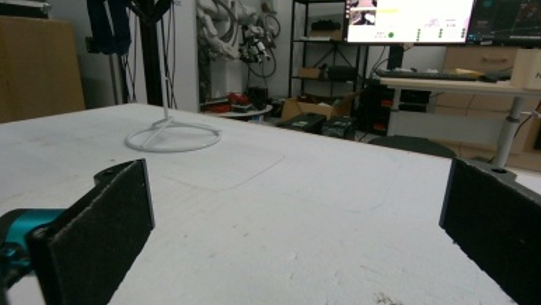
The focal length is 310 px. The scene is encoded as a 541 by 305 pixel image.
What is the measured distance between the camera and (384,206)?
0.275 meters

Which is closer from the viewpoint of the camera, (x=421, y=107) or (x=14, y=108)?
(x=14, y=108)

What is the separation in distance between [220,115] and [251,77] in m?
0.830

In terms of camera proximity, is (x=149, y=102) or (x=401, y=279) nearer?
(x=401, y=279)

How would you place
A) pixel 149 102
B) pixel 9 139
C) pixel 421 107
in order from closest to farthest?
pixel 9 139 < pixel 149 102 < pixel 421 107

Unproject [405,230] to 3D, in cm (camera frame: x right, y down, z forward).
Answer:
(10.6, 6.1, 24.0)

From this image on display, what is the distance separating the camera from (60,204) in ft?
0.847

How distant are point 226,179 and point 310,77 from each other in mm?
2889

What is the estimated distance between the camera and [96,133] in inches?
18.30

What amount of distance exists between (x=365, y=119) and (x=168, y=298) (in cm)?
281.4

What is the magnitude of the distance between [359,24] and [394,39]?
199mm

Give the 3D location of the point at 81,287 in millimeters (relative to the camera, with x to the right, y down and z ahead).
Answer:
(-38, 27, 60)

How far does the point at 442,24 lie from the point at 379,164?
1.509m

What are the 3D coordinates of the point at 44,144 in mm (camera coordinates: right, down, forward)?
(-309, -11, 406)

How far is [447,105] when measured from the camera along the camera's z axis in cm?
224.2

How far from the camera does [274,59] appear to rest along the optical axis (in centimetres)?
345.4

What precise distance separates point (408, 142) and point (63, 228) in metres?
1.293

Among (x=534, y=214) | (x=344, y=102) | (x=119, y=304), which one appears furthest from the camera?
(x=344, y=102)

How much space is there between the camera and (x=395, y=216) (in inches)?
10.22

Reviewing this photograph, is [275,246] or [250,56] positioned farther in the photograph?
[250,56]

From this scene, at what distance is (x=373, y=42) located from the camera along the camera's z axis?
5.376 ft

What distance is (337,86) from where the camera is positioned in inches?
123.86

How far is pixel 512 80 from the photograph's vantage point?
1266mm
